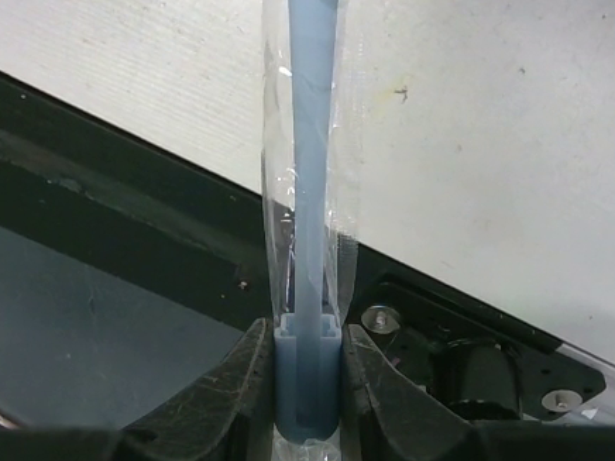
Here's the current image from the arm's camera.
Pixel [580, 299] has a depth from the camera of 37.1 cm.
Pixel [232, 175] sits 35.9 cm from the camera.
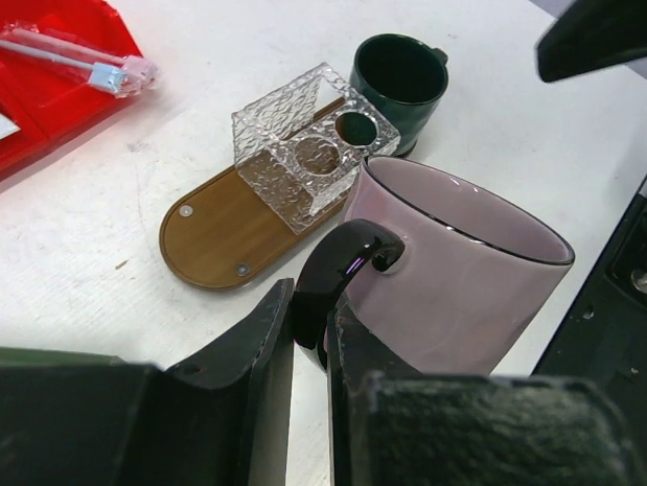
Pixel [263, 333] has a depth from the camera of 9.5 cm.
Pixel [483, 9] sits 62.0 cm from the camera.
